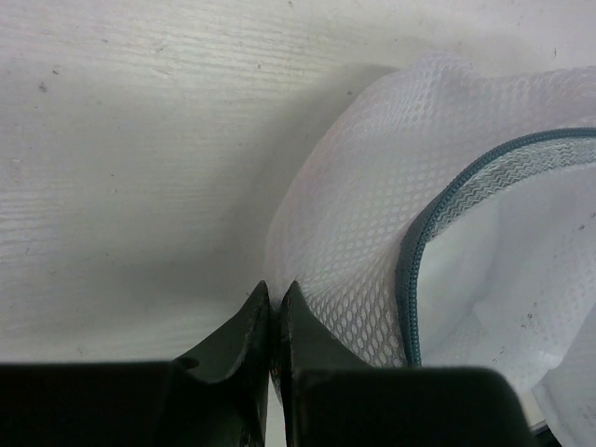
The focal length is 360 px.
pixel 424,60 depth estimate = 6.7 inches
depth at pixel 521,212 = 8.4 inches
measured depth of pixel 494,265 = 8.8 inches
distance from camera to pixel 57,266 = 5.4 inches
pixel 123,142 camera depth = 5.3 inches
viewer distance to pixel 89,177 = 5.3 inches
